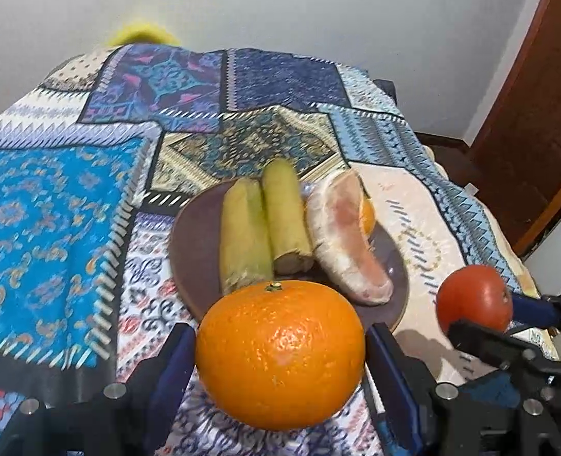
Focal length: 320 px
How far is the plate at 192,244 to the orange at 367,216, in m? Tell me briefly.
From the plate at 192,244 to the orange at 367,216 it is 0.142 metres.
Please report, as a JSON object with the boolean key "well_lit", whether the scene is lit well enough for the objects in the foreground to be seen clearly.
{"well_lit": true}
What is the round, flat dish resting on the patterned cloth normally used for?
Holding or serving food
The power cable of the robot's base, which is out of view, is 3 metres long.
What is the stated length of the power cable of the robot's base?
3 metres
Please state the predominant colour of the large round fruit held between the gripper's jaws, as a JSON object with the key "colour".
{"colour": "orange"}
